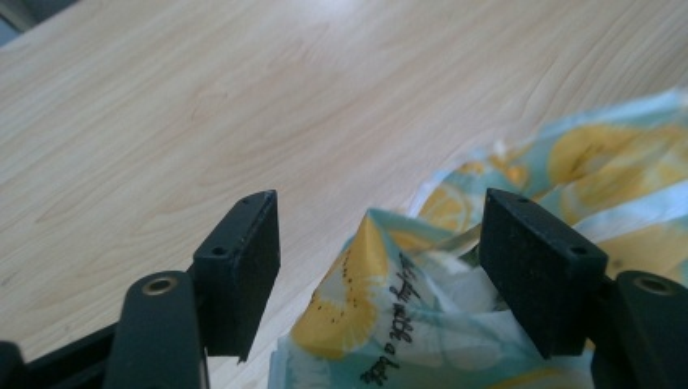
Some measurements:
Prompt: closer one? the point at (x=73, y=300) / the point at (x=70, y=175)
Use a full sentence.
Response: Depth-wise, of the point at (x=73, y=300) and the point at (x=70, y=175), the nearer is the point at (x=73, y=300).

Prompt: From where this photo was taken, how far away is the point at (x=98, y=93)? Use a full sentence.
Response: From the viewpoint of this photo, the point at (x=98, y=93) is 279 millimeters away.

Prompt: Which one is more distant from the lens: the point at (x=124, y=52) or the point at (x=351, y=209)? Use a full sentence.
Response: Seen from the camera, of the point at (x=124, y=52) and the point at (x=351, y=209) the further one is the point at (x=124, y=52).

